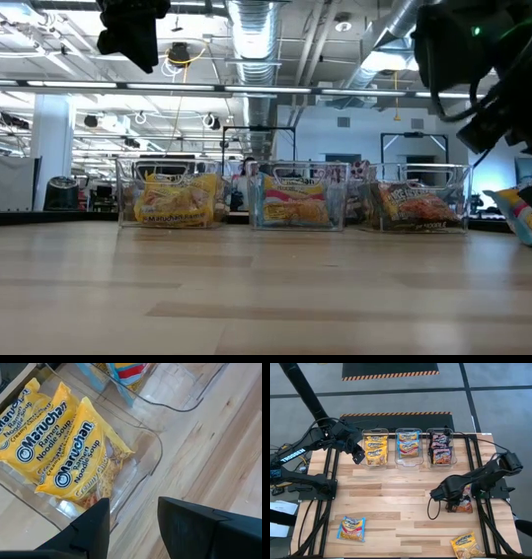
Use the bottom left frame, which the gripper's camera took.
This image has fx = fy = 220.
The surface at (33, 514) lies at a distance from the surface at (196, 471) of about 29 cm.
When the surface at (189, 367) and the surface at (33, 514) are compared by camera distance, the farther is the surface at (189, 367).
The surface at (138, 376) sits 36 cm from the camera.
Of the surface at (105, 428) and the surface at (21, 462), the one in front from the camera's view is the surface at (21, 462).
